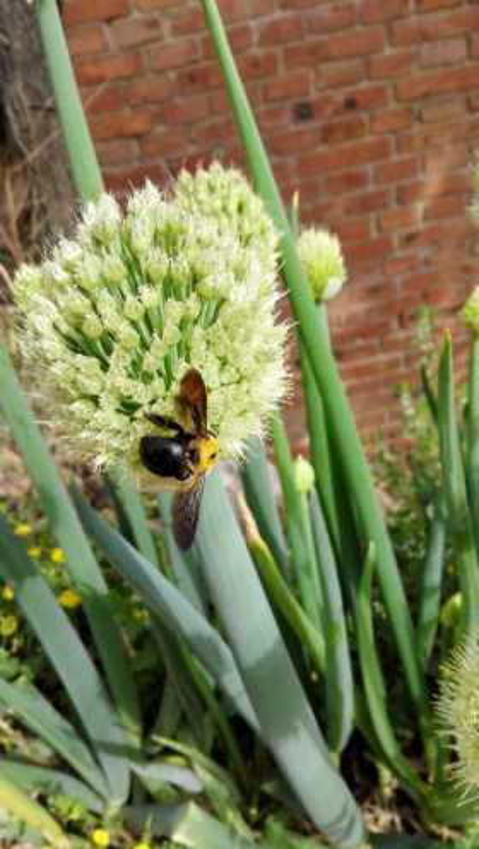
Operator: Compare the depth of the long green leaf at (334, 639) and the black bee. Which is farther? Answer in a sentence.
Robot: Measured from the camera, the farther of the long green leaf at (334, 639) and the black bee is the long green leaf.
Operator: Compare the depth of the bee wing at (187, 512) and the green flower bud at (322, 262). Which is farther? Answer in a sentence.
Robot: Measured from the camera, the farther of the bee wing at (187, 512) and the green flower bud at (322, 262) is the green flower bud.
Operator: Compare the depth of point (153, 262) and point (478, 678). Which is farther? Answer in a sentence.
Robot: Measured from the camera, the farther of point (153, 262) and point (478, 678) is point (478, 678).
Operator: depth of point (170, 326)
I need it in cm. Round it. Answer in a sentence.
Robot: The depth of point (170, 326) is 31 centimetres.
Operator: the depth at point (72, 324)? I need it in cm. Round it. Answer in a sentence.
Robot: Measured from the camera, point (72, 324) is 32 centimetres away.
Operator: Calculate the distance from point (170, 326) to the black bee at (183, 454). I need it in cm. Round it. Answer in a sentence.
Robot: Going straight from point (170, 326) to the black bee at (183, 454) covers 3 centimetres.
